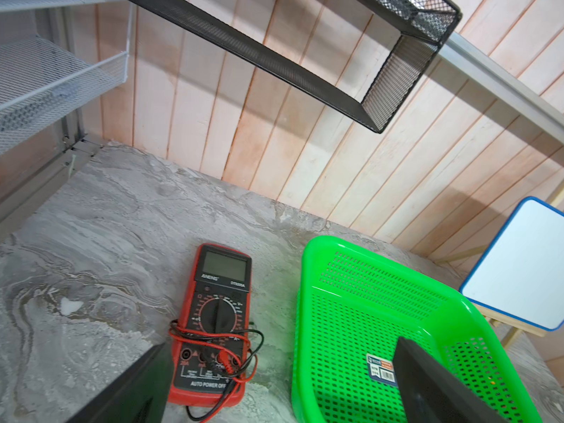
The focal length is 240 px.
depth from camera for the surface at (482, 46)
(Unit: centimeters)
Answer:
Estimated at 38 cm.
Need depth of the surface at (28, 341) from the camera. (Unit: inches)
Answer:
Around 9 in.
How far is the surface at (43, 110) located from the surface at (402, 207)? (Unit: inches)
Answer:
About 26 in apart.
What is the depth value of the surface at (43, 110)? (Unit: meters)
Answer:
0.26 m.
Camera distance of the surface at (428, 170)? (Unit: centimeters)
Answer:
Approximately 53 cm.
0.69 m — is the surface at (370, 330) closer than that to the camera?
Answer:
Yes.
